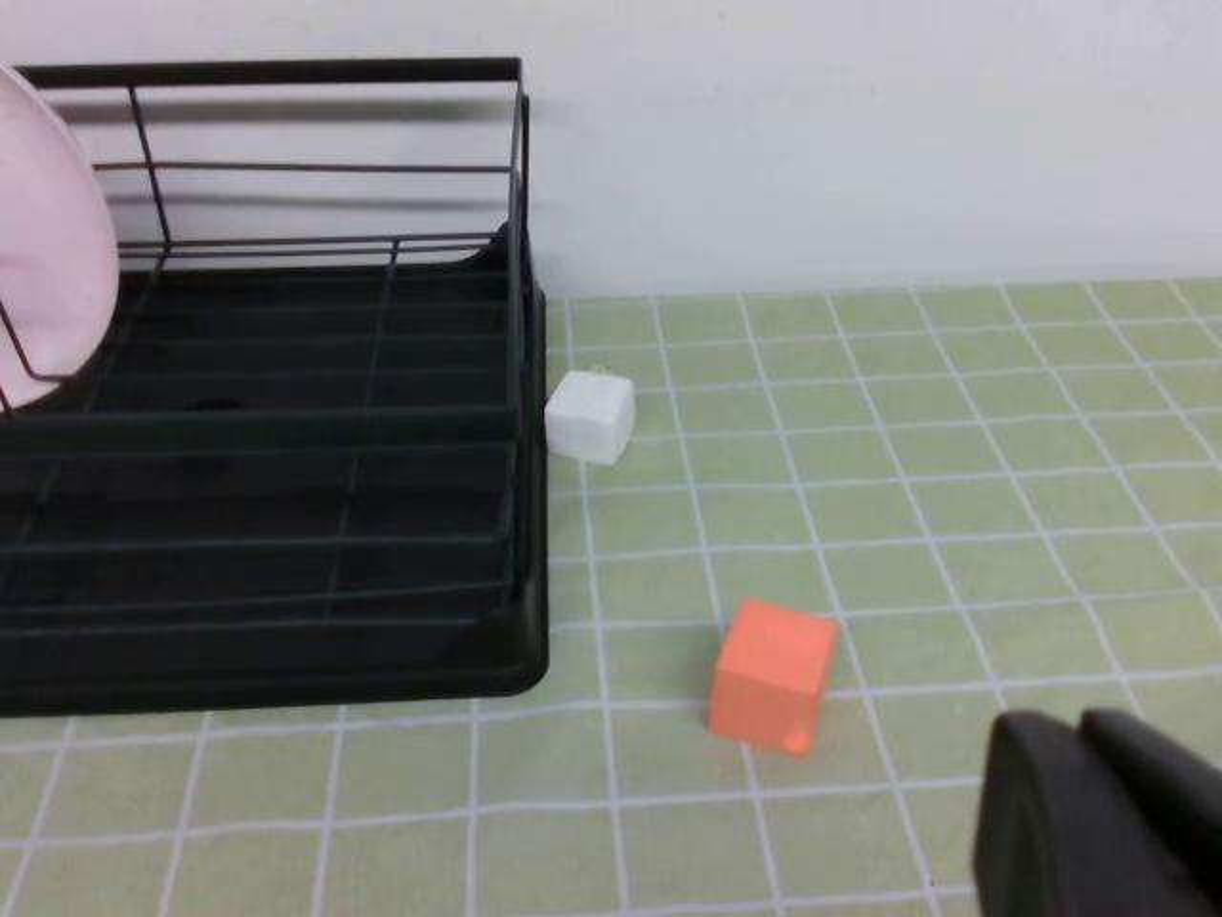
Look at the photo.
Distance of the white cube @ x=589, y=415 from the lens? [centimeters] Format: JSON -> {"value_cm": 50.6}
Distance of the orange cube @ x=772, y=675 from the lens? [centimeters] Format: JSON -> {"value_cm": 38.5}
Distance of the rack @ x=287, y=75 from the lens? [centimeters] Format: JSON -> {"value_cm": 56.0}
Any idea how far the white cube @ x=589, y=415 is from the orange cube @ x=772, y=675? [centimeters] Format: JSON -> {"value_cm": 16.5}
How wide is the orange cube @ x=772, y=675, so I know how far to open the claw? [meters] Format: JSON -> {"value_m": 0.035}
